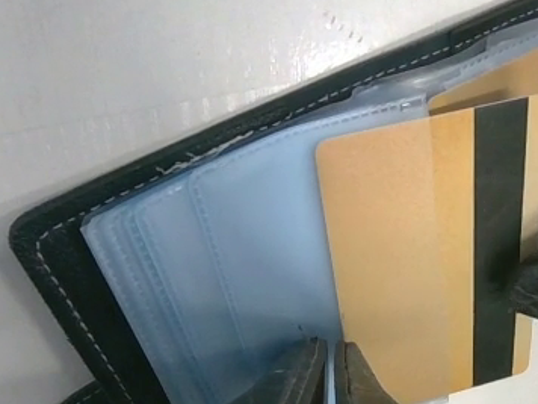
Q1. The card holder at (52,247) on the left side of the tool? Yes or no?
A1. yes

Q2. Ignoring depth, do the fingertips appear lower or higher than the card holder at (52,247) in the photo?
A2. lower

